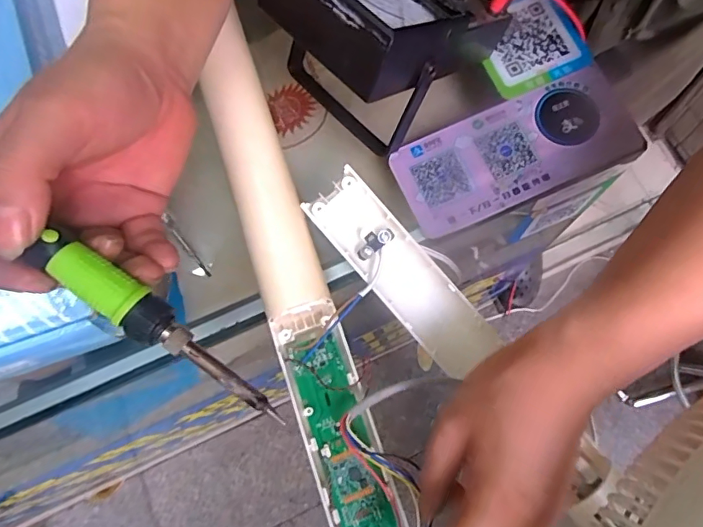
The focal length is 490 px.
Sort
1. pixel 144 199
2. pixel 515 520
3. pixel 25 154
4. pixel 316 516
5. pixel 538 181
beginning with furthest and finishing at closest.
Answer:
pixel 316 516
pixel 538 181
pixel 144 199
pixel 515 520
pixel 25 154

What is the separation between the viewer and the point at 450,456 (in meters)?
0.274

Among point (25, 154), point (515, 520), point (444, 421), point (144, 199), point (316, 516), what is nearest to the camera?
point (25, 154)

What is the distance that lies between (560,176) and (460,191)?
0.082 metres

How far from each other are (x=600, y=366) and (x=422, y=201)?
0.185 meters

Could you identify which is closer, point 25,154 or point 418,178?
point 25,154

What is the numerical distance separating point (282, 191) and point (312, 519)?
116.6cm

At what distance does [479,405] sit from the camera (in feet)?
0.859

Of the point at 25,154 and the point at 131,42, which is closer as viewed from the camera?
the point at 25,154

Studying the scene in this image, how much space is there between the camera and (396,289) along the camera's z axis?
1.168 ft

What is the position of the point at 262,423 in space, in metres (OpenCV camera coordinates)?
(-0.235, 0.435, 1.384)

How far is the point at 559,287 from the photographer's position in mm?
1359

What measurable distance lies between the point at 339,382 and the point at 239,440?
1.142m

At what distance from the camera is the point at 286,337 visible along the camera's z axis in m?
0.351

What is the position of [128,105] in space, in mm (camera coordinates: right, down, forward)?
(-106, -77, 249)

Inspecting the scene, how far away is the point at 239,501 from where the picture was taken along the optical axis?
1.346m

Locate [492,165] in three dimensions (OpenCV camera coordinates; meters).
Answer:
(0.116, -0.080, 0.387)

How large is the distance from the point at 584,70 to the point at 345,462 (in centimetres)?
36.6

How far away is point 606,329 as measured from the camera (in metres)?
0.256

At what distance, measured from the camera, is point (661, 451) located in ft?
0.762

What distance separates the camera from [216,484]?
1.363 m

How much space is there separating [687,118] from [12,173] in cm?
141.4

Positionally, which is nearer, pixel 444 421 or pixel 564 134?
pixel 444 421
